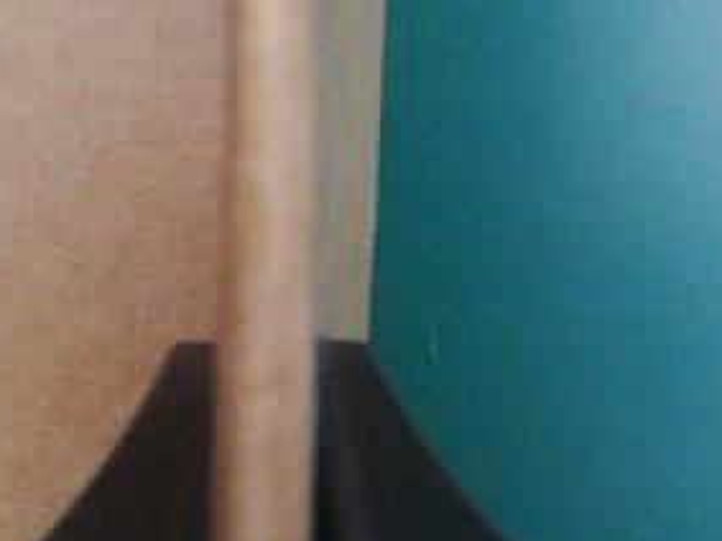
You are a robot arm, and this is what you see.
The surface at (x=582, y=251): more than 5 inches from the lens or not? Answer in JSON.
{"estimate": true}
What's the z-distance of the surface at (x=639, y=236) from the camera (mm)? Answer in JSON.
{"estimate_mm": 272}
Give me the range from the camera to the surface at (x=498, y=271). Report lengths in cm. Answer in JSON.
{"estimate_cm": 27.9}
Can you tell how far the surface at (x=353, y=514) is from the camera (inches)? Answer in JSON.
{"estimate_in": 3.6}
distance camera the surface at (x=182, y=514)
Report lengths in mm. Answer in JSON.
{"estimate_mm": 89}
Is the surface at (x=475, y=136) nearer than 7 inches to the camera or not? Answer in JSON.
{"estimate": false}
